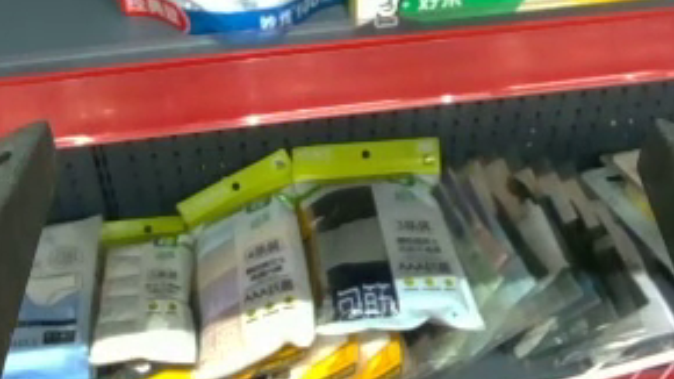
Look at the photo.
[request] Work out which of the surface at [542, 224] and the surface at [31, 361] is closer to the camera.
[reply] The surface at [31, 361]
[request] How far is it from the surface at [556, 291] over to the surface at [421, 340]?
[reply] Roughly 6.6in
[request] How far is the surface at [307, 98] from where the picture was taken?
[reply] Roughly 16.4in
